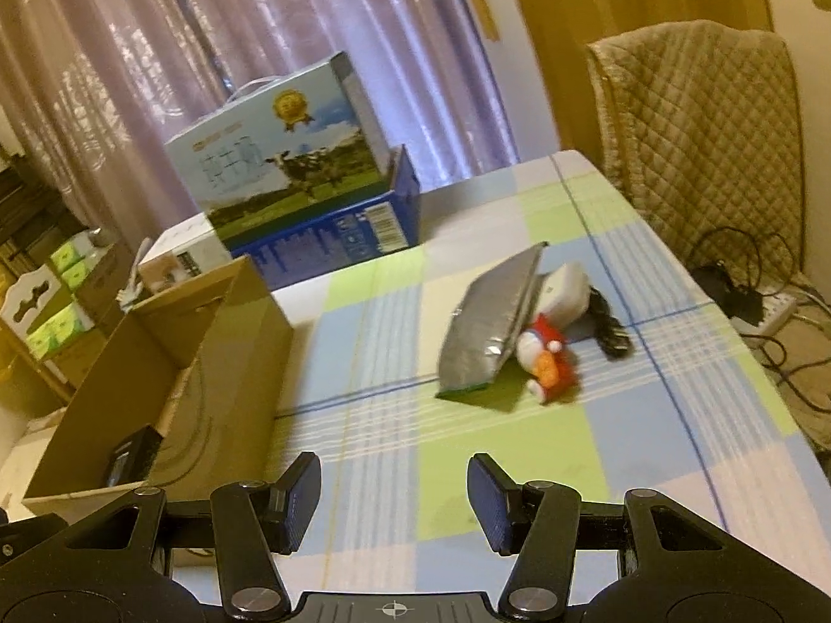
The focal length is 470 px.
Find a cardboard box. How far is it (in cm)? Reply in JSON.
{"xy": [213, 361], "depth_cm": 42.4}
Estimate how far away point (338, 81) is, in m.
0.519
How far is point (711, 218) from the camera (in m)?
0.698
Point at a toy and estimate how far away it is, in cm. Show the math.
Location: (540, 353)
Edges: (521, 366), (564, 351)
Size in pixels = √((564 - 521)² + (366 - 351)²) = 46 px
Physical size ≈ 3.9 cm
Distance = focal length × physical size / size in pixels = 470 × 3.9 / 46 = 39.8 cm
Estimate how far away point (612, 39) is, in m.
0.564
